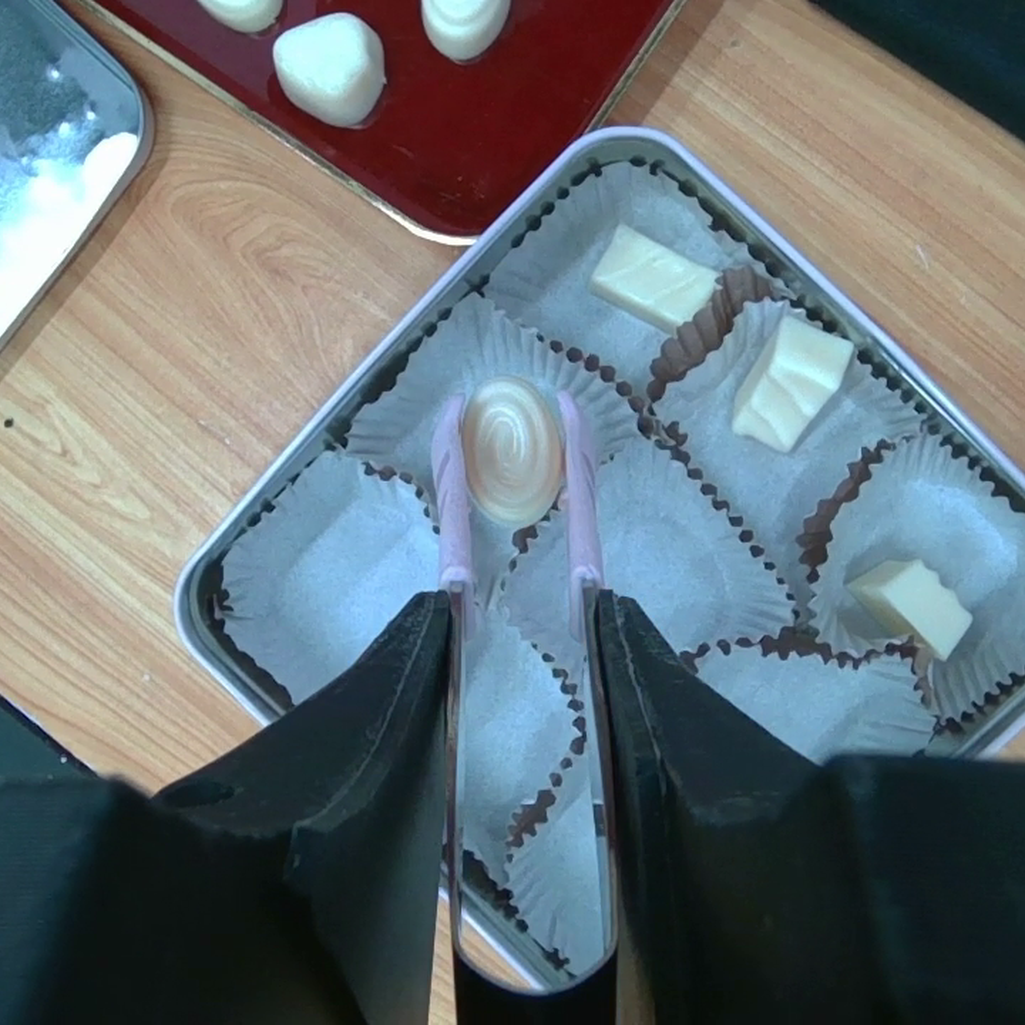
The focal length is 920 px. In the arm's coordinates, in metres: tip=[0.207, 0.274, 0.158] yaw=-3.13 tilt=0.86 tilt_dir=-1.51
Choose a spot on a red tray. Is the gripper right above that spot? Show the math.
Red tray: at (469, 125)
Going straight down, the gripper lands at: (546, 559)
Error right in the image ≈ -0.023 m
Error up in the image ≈ 0.131 m
Image right, in the arm's axes = (cos(yaw), sin(yaw)) = (cos(-3.13), sin(-3.13)) = (-1.000, -0.012)
Image up, in the arm's axes = (-sin(yaw), cos(yaw)) = (0.012, -1.000)
Move = error right × image right + error up × image up = -0.023 × (-1.000, -0.012) + 0.131 × (0.012, -1.000) = (0.025, -0.131) m
New position = tip + move = (0.207, 0.274) + (0.025, -0.131) = (0.232, 0.143) m
Distance to move = √(0.025² + (-0.131)²) = 0.133 m
Lined up (within 0.02 m)? 0.133 ≥ 0.02, so no
